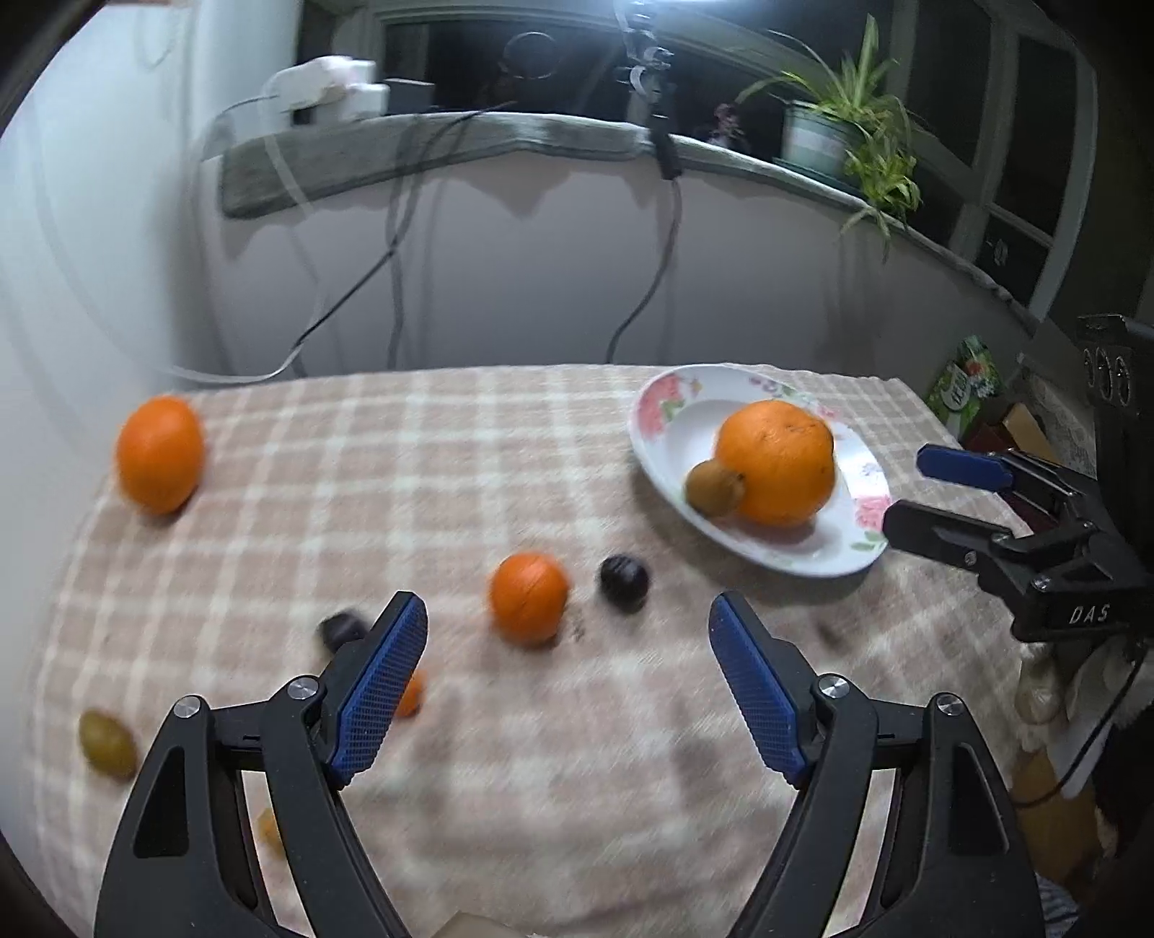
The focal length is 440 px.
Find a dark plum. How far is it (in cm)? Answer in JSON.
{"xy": [624, 581], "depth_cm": 18.9}
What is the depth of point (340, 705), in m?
0.07
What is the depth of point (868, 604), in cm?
20.7
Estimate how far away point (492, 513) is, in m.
0.23
